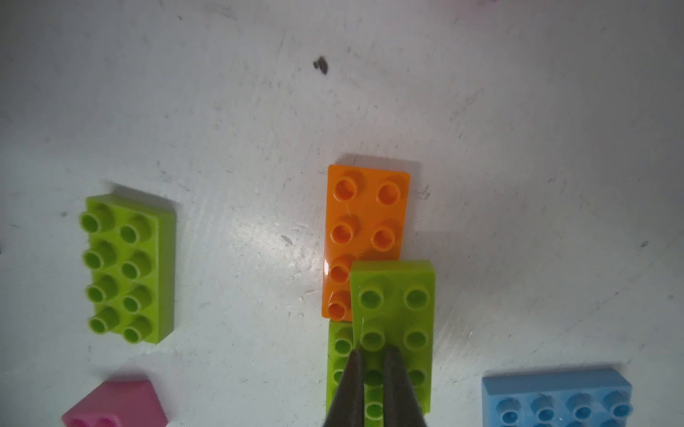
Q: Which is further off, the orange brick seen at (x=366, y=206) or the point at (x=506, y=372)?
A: The more distant is the point at (x=506, y=372).
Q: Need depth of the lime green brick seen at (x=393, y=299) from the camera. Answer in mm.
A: Estimated at 93 millimeters.
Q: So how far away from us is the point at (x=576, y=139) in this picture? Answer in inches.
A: Its depth is about 3.6 inches.
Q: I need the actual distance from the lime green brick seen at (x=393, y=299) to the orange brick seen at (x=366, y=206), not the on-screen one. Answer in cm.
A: Estimated: 3.5 centimeters.
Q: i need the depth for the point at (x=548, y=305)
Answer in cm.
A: It's roughly 11.0 centimeters from the lens.
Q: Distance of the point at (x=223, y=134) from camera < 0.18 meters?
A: Yes.
